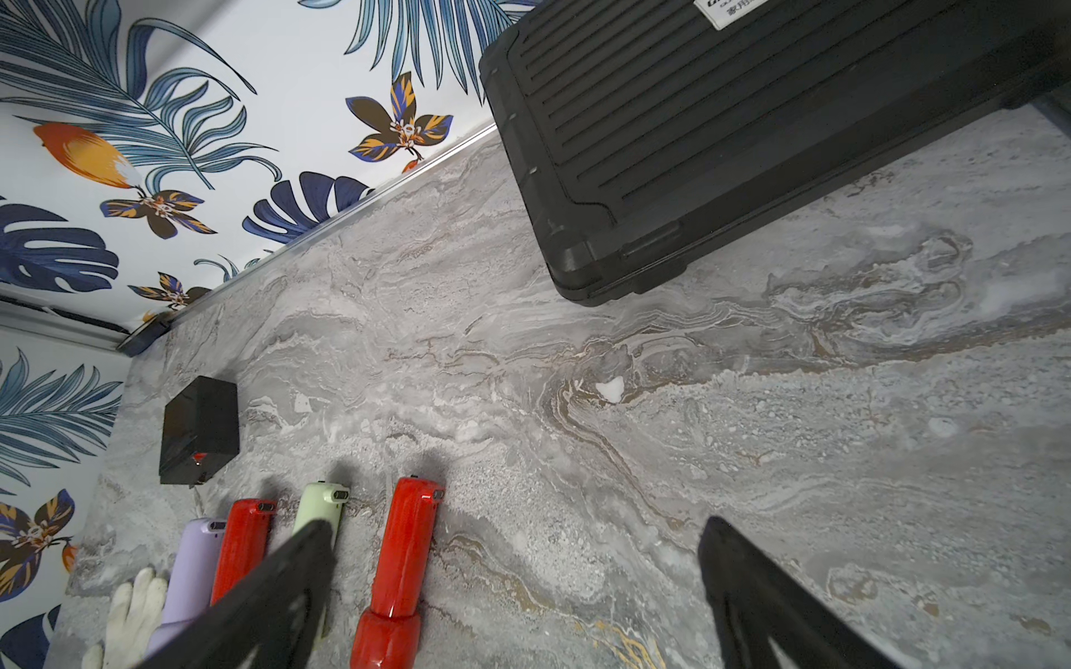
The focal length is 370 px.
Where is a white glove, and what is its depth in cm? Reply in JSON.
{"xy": [135, 614], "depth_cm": 44.0}
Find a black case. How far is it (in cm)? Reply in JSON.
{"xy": [675, 129], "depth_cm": 24.6}
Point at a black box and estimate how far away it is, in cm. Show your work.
Pixel: (198, 444)
Edge pixels: (162, 429), (238, 432)
Size in the image = √((238 - 162)² + (432 - 429)²) = 76 px
True size ≈ 8.8 cm
Distance = focal length · true size / size in the image = 370 · 8.8 / 76 = 42.8 cm
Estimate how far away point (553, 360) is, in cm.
31.5
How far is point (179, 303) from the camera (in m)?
0.70
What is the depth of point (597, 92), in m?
0.28
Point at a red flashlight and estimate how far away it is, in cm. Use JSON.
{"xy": [388, 628], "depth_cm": 26.6}
